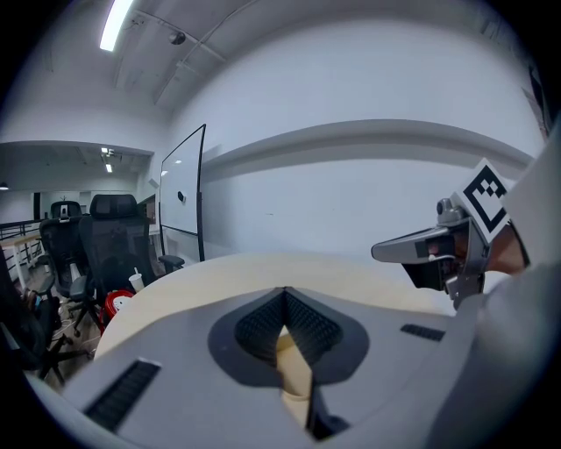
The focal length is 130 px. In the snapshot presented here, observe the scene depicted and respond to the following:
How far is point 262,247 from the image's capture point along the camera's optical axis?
103.4 centimetres

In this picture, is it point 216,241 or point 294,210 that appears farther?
point 216,241

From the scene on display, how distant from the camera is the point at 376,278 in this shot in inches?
17.88

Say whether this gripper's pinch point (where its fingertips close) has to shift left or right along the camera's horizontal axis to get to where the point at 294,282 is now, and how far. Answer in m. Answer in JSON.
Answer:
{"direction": "right", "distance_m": 0.043}

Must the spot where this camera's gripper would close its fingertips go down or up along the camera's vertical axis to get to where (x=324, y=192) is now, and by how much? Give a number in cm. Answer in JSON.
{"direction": "up", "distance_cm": 25.0}

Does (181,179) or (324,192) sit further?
(181,179)

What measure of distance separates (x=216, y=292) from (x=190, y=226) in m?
0.816

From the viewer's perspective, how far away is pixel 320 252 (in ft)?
2.675

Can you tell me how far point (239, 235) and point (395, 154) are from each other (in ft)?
4.180

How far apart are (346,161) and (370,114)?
29.4 centimetres

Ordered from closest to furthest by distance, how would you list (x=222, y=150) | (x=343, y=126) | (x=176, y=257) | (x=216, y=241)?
(x=343, y=126) → (x=176, y=257) → (x=222, y=150) → (x=216, y=241)

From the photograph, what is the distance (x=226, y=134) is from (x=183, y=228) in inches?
35.83

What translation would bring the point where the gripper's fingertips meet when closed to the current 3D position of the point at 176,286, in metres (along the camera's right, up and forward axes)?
(-0.377, -0.166, 0.259)

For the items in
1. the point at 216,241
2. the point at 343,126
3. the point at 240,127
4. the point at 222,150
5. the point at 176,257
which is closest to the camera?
the point at 343,126

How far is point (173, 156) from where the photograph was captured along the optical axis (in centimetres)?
114.5

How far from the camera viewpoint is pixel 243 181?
1.088 meters

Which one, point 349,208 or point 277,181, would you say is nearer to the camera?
point 349,208

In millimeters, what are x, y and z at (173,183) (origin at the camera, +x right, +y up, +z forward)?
(-1149, 435, 1143)

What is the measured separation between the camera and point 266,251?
1019mm

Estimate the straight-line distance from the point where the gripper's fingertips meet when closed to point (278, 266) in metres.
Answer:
0.528

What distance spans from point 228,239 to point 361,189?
117.5cm

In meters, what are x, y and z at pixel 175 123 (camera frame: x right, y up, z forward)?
(-1.846, 1.779, 1.597)

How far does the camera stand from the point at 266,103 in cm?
75.6

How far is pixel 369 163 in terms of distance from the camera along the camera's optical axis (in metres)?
0.632

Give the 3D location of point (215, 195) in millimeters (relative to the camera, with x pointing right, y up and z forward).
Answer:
(-695, 301, 1293)

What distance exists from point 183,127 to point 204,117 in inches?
25.43

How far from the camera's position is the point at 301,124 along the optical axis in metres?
0.653
